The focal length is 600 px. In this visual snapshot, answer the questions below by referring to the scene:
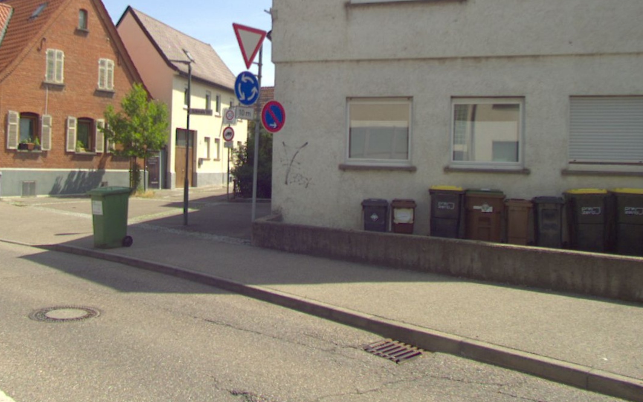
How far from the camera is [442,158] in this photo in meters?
11.5

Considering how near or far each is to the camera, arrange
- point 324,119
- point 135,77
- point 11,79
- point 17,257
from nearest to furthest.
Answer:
point 17,257, point 324,119, point 11,79, point 135,77

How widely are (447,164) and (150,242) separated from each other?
580 centimetres

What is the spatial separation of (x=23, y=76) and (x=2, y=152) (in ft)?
10.4

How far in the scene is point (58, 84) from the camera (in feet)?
79.4

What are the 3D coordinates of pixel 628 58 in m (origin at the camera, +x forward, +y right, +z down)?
(11.01, 5.07, -2.36)

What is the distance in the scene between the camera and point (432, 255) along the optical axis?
27.7 feet

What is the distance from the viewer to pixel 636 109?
1112 cm

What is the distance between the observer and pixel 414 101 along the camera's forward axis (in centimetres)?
1151

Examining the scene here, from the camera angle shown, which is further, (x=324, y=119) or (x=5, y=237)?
(x=5, y=237)

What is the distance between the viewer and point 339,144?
11672 millimetres

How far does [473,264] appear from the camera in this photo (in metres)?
8.16

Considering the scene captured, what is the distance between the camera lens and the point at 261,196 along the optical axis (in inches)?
952

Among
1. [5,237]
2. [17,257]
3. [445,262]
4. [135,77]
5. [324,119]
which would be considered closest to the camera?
[445,262]

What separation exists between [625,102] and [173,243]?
327 inches

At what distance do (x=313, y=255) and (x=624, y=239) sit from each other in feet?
16.1

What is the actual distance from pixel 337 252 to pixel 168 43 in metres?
27.6

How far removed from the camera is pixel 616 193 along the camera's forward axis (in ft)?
35.8

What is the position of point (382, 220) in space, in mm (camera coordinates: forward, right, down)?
(11163, 1043, 325)

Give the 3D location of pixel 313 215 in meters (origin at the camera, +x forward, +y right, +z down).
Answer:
(11.80, -0.17, 0.26)

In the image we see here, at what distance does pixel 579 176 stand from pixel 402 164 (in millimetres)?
2864

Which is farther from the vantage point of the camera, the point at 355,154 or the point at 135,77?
the point at 135,77

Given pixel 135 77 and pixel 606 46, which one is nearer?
pixel 606 46
